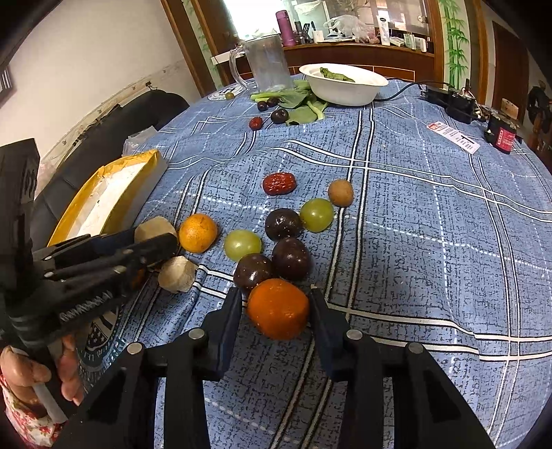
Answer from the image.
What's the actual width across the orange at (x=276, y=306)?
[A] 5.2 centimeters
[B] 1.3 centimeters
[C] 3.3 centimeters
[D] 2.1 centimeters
C
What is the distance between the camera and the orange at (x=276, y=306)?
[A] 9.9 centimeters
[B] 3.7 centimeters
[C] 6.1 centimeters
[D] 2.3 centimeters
A
